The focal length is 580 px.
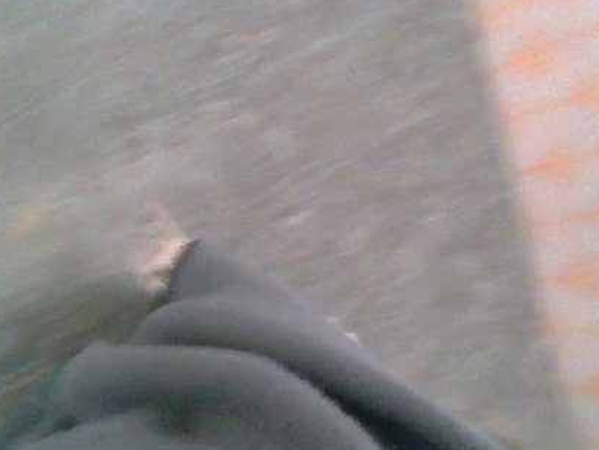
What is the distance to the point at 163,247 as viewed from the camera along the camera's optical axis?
15.47 inches

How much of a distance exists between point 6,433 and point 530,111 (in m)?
0.673

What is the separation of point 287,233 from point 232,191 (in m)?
0.058

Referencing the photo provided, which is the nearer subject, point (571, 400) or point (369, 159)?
point (369, 159)

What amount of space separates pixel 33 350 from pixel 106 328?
0.044 m

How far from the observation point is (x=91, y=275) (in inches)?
14.11

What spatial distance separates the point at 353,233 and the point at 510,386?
0.899 ft

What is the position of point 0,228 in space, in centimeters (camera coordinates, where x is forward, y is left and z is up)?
(33.0, 17.1, -0.2)

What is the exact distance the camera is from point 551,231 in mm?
732

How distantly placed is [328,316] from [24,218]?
0.795 ft

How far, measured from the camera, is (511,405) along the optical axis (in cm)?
62.2

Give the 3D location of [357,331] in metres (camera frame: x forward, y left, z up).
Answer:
(0.494, -0.050, -0.091)

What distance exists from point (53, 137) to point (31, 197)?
4.1cm

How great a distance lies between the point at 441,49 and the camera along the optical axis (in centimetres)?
65.6

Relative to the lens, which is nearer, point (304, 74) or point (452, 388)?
point (304, 74)

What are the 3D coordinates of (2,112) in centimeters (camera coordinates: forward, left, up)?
(34.2, 17.6, 6.6)

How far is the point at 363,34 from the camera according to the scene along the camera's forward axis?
57.0 cm

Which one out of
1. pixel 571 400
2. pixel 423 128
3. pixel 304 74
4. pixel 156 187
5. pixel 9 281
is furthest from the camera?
pixel 571 400

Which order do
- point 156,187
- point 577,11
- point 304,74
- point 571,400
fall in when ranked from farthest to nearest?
1. point 571,400
2. point 577,11
3. point 304,74
4. point 156,187

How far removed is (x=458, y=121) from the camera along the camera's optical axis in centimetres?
65.3

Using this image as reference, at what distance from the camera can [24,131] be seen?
0.348 metres

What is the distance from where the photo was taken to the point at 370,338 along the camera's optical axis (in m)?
0.502

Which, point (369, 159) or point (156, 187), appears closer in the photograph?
point (156, 187)
